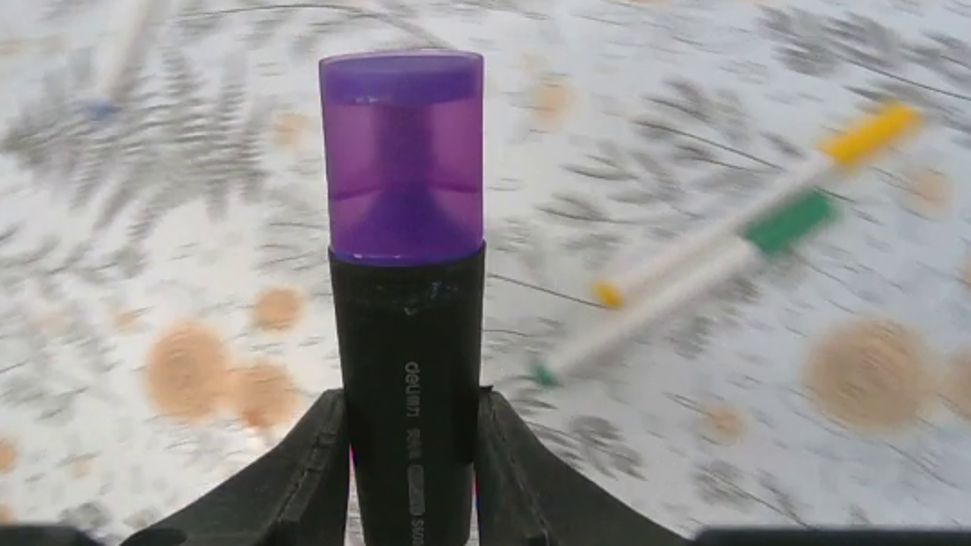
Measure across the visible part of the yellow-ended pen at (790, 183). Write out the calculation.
Physical span ≈ 12.8 cm
Edge pixels: (596, 298), (914, 110)
Span in pixels = √((914 − 596)² + (298 − 110)²) = 369 px
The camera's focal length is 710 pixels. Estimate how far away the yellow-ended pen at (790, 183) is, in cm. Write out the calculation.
Distance = focal length × physical span / span in pixels = 710 × 12.8 / 369 = 24.6 cm
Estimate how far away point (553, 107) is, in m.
0.284
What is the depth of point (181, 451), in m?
0.329
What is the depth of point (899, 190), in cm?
24.8
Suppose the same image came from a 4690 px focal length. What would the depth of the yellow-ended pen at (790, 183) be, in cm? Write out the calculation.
Distance = focal length × physical span / span in pixels = 4690 × 12.8 / 369 = 162.7 cm
